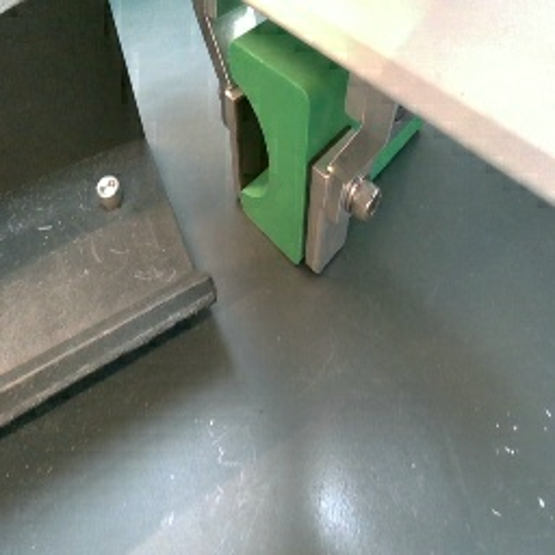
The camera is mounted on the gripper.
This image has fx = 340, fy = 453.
> Please tell me the depth of the surface at (499, 278) as seen from the camera.
Approximately 14.1 centimetres
> Now find how far the surface at (46, 324) is from the surface at (213, 473).
Approximately 7.4 centimetres
> Which object has the greater depth, the surface at (168, 341) or the surface at (465, 523)?
The surface at (168, 341)
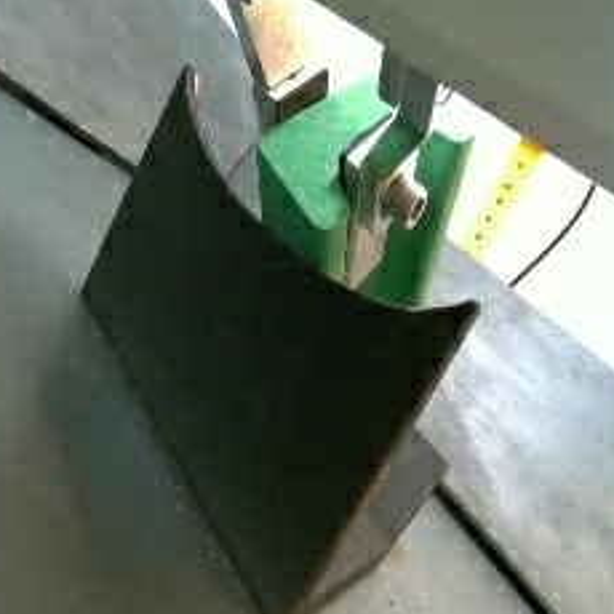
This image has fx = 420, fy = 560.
> Please tell me the depth of the surface at (372, 150) as seen from the camera.
Approximately 10.7 centimetres
> Now find how far the surface at (257, 345) is from the surface at (177, 612).
Approximately 5.2 centimetres
> Which object has the greater depth, the surface at (177, 612) or the surface at (257, 345)?
The surface at (257, 345)
